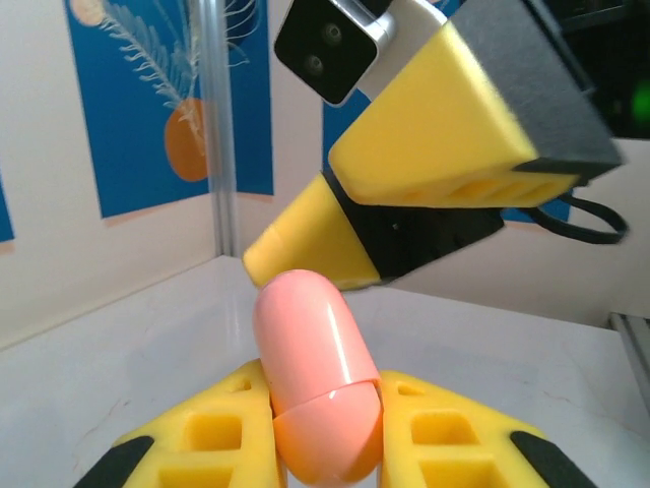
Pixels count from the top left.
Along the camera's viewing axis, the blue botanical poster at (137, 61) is 65.6 centimeters out.
